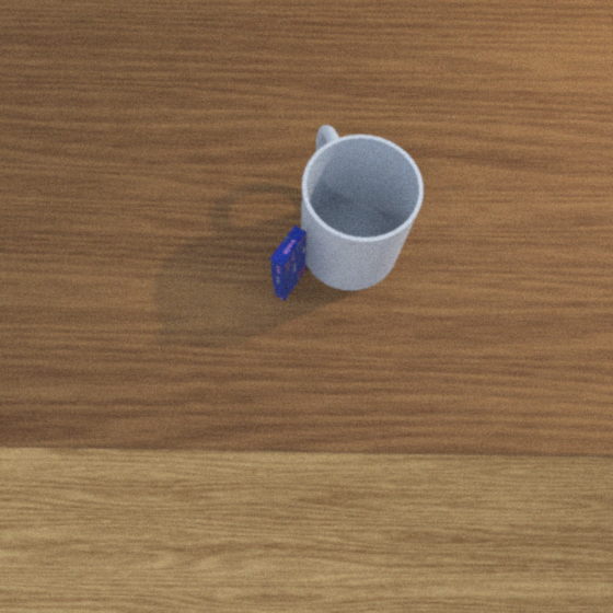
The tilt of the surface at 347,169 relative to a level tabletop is 90°.
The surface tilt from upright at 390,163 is 0°.
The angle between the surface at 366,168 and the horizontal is 90°.
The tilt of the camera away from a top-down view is 18°.
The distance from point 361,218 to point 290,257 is 12 cm.
